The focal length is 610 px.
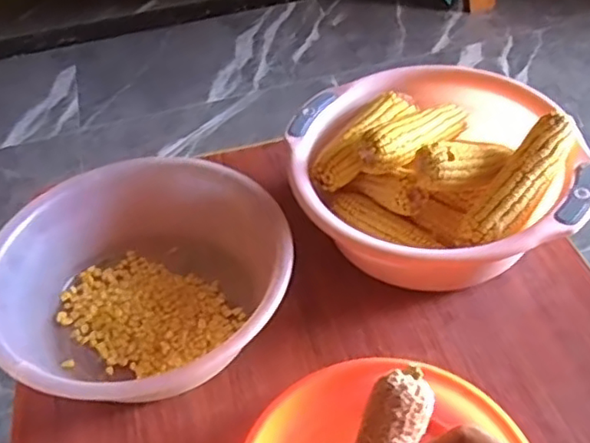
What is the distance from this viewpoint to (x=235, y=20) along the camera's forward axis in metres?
2.020

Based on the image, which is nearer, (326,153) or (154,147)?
(326,153)

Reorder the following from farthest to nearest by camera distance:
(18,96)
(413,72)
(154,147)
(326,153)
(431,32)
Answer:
(431,32) → (18,96) → (154,147) → (413,72) → (326,153)

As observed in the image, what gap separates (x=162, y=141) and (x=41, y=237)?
3.166ft

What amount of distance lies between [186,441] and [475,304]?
1.025ft

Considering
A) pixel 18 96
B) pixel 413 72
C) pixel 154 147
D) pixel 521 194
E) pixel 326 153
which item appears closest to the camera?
pixel 521 194

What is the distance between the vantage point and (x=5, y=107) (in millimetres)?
1735

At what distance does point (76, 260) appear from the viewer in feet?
2.188

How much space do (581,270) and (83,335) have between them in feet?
1.690

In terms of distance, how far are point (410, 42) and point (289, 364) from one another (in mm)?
1590

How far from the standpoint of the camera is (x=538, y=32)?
2.129 m

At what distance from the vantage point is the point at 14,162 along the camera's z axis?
5.143 feet

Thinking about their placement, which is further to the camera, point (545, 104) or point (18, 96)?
point (18, 96)

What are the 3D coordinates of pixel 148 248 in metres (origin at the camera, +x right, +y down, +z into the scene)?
(-0.166, 0.031, 0.700)

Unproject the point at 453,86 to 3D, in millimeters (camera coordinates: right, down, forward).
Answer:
(189, -161, 733)

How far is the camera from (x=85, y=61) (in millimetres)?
1876

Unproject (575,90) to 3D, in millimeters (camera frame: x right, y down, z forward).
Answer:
(793, -371, 1738)

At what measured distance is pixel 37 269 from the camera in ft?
2.013

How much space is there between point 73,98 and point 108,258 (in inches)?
47.15

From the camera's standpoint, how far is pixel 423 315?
0.620 meters

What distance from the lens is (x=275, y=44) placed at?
191.9cm

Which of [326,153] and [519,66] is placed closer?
[326,153]

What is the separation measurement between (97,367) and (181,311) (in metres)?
0.095
